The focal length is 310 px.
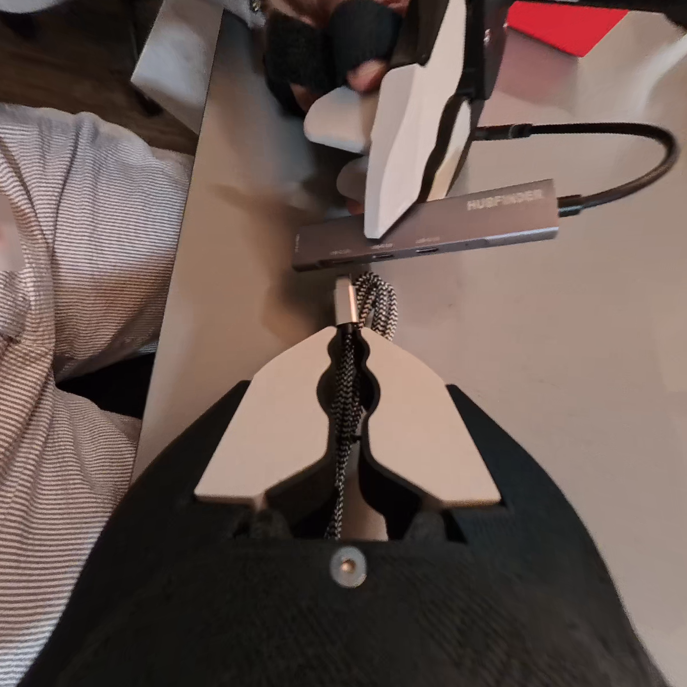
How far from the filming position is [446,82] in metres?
0.123

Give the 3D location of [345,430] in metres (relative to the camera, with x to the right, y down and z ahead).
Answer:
(0.001, 0.038, 0.135)

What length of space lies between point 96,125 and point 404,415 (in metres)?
0.350

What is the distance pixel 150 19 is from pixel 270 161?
131.2 centimetres

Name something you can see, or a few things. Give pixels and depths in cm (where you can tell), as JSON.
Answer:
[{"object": "hub", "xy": [441, 235], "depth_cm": 12.1}, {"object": "braided cable", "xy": [374, 299]}]

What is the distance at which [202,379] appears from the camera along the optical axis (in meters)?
0.145

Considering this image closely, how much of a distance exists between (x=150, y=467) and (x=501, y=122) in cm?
32.4

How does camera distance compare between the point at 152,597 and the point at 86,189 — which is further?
the point at 86,189

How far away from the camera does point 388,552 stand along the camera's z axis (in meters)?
0.051

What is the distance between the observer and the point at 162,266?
0.887 ft

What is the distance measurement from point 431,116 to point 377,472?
5.00 inches

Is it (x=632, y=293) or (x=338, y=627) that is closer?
(x=338, y=627)

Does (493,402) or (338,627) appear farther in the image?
(493,402)

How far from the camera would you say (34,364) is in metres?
0.204

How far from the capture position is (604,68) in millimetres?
322

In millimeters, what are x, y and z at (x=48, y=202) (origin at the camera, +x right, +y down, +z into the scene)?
(-209, -99, 230)

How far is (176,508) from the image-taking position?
62mm

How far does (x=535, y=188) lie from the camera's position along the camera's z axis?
0.113 metres
